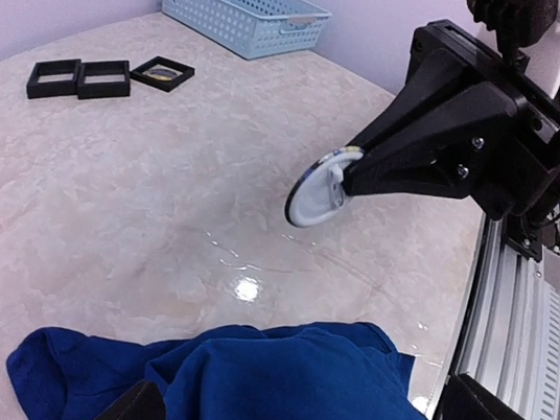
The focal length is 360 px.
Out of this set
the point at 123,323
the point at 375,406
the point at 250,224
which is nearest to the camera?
the point at 375,406

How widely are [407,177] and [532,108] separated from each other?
0.066 meters

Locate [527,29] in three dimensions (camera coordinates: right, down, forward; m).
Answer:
(0.090, -0.067, 0.102)

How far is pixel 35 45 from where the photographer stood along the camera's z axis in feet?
1.578

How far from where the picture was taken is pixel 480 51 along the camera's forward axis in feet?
0.486

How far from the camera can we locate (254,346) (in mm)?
171

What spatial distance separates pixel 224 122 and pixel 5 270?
0.293 meters

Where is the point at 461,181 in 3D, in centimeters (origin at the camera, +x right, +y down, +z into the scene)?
(8.6, -1.4, 16.0)

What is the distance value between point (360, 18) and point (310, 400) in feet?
2.276

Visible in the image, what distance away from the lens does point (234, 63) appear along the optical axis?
0.555 m

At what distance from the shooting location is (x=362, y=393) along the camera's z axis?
0.168m

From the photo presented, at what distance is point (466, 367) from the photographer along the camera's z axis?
0.276 metres

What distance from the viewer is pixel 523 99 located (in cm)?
12.7

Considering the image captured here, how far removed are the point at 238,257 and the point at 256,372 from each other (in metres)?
0.153

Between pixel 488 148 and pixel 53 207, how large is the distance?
0.331 m

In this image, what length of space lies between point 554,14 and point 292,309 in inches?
10.18

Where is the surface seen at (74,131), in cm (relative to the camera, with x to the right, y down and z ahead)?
(-23.1, -8.8, 36.1)

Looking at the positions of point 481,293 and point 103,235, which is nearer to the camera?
point 103,235

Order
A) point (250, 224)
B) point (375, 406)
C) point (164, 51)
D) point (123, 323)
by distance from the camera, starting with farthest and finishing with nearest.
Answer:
1. point (164, 51)
2. point (250, 224)
3. point (123, 323)
4. point (375, 406)

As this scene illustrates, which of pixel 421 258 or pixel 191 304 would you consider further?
pixel 421 258

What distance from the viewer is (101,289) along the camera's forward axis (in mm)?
252

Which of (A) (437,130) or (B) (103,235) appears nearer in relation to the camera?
(A) (437,130)

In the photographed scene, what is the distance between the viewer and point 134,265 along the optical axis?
0.898 feet
